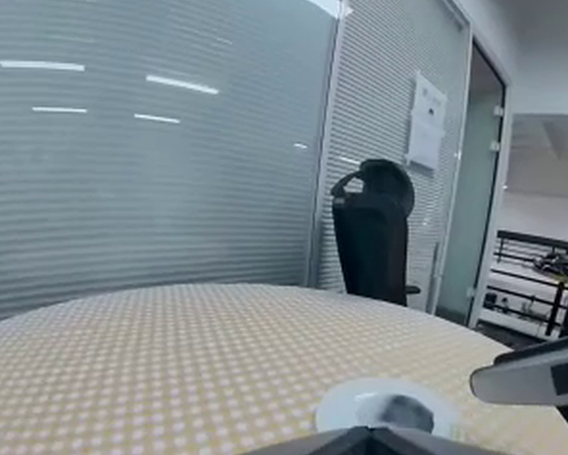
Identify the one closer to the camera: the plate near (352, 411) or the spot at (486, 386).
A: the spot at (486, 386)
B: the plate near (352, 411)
A
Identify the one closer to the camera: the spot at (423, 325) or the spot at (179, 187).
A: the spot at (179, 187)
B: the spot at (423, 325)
B
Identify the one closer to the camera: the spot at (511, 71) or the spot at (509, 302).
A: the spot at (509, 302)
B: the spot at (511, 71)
B
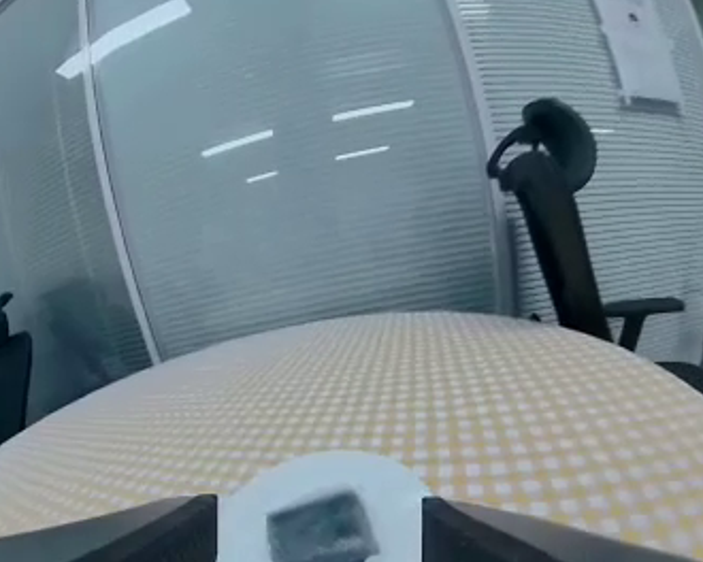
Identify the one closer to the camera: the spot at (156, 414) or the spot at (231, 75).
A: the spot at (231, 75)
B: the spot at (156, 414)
B
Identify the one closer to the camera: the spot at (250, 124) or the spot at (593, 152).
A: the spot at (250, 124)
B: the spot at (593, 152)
B
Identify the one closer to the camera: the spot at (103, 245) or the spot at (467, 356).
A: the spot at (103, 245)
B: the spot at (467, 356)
B
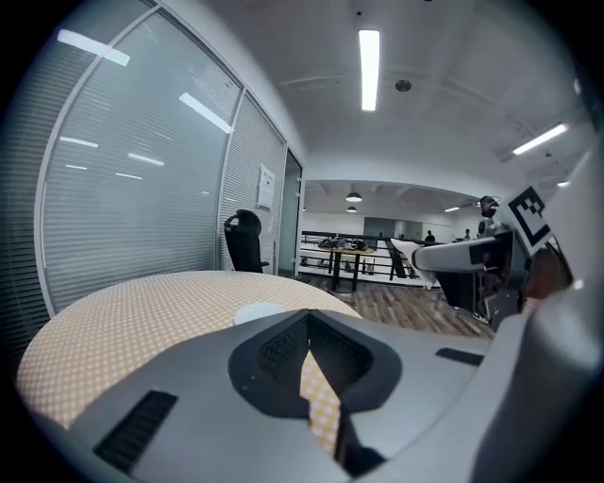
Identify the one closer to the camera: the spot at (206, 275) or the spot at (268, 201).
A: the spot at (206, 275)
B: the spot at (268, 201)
A
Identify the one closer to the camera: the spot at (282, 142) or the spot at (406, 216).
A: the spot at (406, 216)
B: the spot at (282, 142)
B
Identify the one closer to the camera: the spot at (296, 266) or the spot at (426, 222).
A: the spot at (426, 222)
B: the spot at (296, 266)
B
